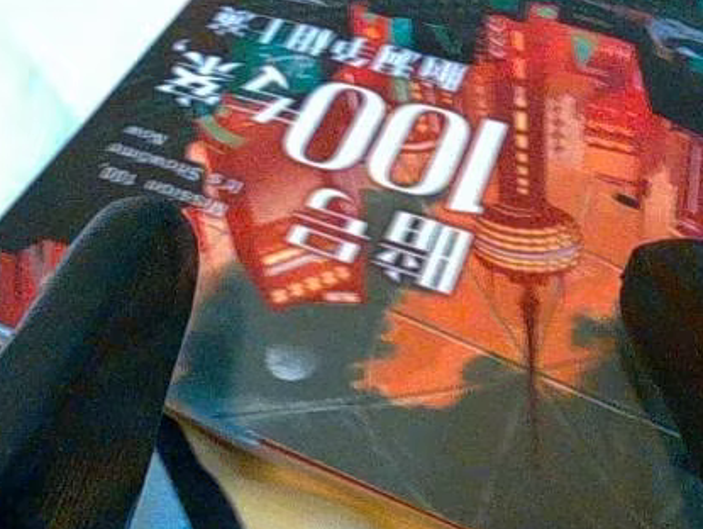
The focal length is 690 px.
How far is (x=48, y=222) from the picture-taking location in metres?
0.13

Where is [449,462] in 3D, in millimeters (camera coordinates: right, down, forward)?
(14, 28, 102)

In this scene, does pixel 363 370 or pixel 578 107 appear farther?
pixel 578 107

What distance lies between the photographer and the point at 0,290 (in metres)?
0.12

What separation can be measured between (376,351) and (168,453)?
35 millimetres

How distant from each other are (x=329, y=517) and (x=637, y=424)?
4.7 centimetres

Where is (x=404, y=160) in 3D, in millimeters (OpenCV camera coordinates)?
(10, -20, 133)

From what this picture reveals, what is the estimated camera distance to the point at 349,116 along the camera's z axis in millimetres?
139

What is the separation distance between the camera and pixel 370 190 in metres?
0.13

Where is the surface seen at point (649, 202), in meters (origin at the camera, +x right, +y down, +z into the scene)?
(0.055, -0.011, 0.125)

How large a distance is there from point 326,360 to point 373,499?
0.02m

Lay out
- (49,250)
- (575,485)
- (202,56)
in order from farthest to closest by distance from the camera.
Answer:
(202,56)
(49,250)
(575,485)

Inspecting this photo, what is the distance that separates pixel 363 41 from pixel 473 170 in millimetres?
41

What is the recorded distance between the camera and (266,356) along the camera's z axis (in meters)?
0.11

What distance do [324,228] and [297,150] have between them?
20mm

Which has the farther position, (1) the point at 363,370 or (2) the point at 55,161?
(2) the point at 55,161

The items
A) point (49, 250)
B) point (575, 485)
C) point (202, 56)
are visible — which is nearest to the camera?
point (575, 485)

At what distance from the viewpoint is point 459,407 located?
106 millimetres

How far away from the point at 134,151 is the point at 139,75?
0.069ft

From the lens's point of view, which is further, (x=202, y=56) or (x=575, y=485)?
(x=202, y=56)

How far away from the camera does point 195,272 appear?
3.97 inches

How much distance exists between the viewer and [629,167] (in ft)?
0.42

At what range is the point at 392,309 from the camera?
4.56 inches
